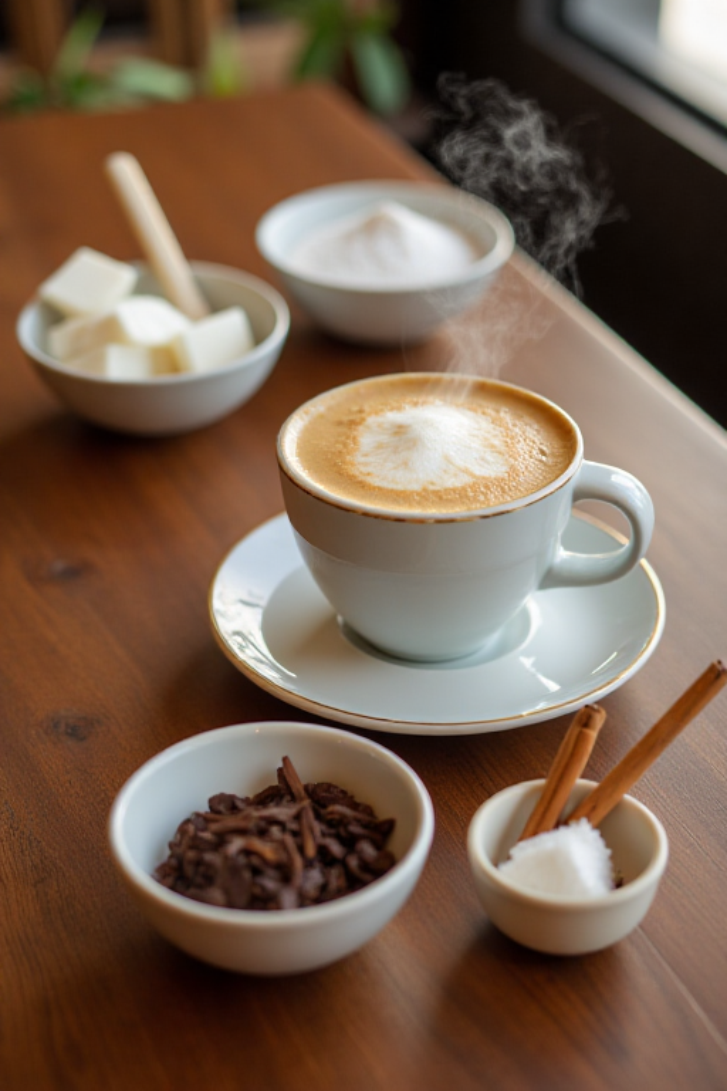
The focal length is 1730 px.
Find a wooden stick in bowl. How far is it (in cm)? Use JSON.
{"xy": [155, 235], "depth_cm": 79.4}
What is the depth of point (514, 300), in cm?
85.3
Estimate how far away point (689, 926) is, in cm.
50.7
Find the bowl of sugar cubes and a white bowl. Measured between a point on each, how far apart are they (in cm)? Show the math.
Bowl of sugar cubes: at (151, 328), depth ≈ 74.0 cm
White bowl: at (249, 776), depth ≈ 52.7 cm
Difference in the image plane ≈ 17.2 cm
Depth difference = 74.0 - 52.7 = 21.3 cm
Straight-line distance = sqrt(difference in the image plane^2 + depth difference^2) = sqrt(17.2^2 + 21.3^2) = 27.4 cm
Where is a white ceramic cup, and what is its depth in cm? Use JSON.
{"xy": [453, 553], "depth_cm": 55.0}
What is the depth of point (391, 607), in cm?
57.2
